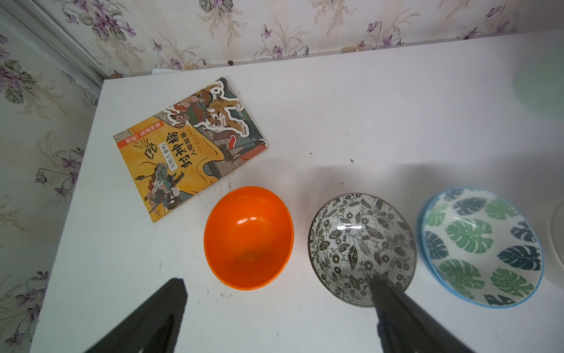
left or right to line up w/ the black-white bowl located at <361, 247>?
Right.

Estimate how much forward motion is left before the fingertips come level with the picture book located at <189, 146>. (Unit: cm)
28.3 cm.

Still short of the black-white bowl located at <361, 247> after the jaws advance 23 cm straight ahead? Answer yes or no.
No.

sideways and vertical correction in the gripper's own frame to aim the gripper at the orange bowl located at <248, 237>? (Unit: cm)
4.2 cm to the left, then 11.7 cm down.

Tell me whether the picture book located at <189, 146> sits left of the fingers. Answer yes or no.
Yes.

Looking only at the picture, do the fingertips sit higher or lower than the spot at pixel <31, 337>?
Higher.

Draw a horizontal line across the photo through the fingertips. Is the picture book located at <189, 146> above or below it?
Above.

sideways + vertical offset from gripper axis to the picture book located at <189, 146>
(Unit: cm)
16.3 cm to the left, then 3.4 cm down.

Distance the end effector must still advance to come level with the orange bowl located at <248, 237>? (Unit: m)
0.154 m.

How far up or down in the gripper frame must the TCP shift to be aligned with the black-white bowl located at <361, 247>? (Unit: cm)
11.8 cm down.

